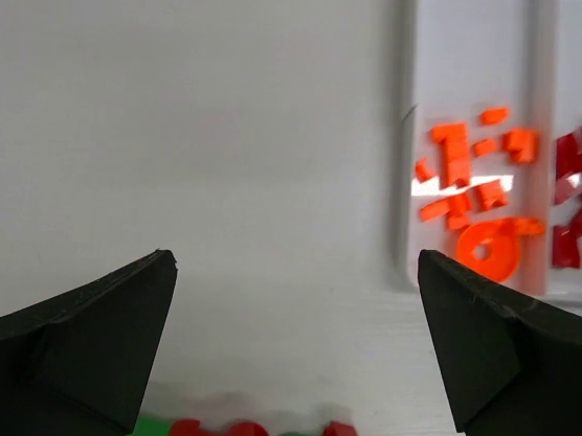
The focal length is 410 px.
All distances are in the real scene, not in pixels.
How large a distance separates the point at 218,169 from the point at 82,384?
0.249m

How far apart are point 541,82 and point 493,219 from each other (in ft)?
0.381

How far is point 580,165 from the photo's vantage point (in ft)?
1.001

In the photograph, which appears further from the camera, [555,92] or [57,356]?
[555,92]

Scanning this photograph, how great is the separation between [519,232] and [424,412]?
0.156m

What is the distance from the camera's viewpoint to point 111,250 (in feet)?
1.087

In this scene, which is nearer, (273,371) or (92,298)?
(92,298)

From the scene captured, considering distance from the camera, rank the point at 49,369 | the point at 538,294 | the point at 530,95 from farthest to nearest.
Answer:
the point at 530,95, the point at 538,294, the point at 49,369

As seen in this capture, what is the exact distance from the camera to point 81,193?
335mm

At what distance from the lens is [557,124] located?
0.314 meters

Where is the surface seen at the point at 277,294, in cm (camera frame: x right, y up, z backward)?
(-1.0, -6.0, -32.4)

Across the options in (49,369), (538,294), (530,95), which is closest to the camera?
(49,369)

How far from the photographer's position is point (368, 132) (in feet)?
1.073

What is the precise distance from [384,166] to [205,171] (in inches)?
5.65

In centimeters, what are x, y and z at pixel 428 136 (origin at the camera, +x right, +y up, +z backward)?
(10.9, 6.5, -31.9)

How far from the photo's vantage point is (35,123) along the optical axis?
340 mm

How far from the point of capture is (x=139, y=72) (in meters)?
0.338

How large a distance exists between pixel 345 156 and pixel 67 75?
0.780ft

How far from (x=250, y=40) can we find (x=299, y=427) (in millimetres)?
311

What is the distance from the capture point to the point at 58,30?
1.126ft

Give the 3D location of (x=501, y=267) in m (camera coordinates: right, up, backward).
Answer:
(0.159, -0.037, -0.300)

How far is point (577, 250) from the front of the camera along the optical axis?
11.76 inches

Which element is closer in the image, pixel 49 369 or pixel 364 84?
pixel 49 369
